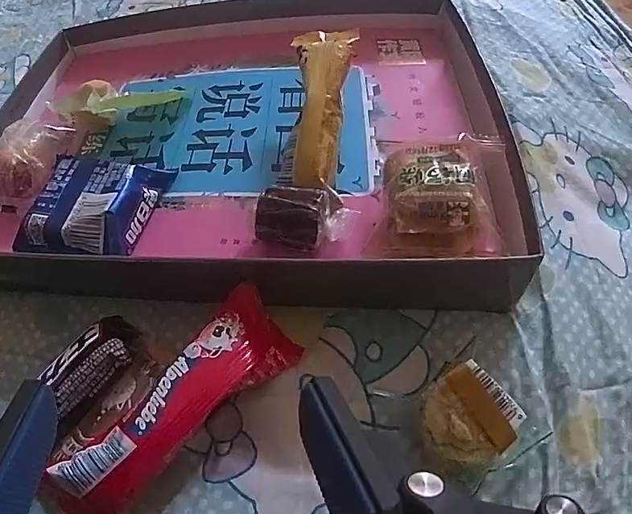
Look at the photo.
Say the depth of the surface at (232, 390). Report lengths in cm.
18.0 centimeters.
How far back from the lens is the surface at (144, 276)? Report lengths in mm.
202 millimeters.
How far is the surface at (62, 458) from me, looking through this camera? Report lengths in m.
0.163 meters.
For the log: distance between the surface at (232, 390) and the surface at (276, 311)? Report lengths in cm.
4.6 centimeters.
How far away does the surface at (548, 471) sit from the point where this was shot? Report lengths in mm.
163 millimeters.
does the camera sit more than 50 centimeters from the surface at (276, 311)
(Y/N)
N.
